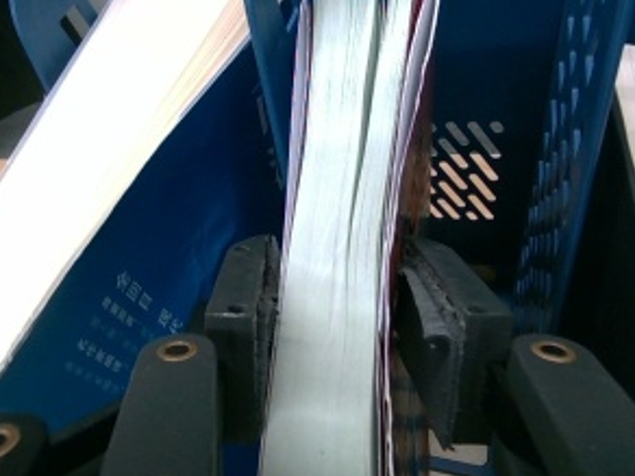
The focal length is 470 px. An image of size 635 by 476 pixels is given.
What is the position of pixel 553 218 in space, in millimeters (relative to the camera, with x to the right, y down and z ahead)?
(83, -7, 169)

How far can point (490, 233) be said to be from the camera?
12.39 inches

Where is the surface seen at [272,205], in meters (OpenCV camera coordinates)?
(-0.019, -0.014, 0.201)

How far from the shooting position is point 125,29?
0.161 meters

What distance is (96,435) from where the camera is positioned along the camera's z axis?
0.061 m

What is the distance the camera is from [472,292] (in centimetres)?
7.8

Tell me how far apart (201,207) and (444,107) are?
145 millimetres

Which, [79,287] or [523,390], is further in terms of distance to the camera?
[79,287]

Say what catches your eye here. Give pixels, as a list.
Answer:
- white-paged book (335, 201)

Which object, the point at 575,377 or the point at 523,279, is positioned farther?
the point at 523,279

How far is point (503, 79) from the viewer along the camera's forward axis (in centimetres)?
21.7

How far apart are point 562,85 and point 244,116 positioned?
0.115 metres

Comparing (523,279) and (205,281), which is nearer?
(205,281)

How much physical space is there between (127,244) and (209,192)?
38 millimetres

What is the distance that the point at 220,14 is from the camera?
0.151 meters

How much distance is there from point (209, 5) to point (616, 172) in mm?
133

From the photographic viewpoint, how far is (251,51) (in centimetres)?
14.3

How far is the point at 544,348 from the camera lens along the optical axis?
0.070m
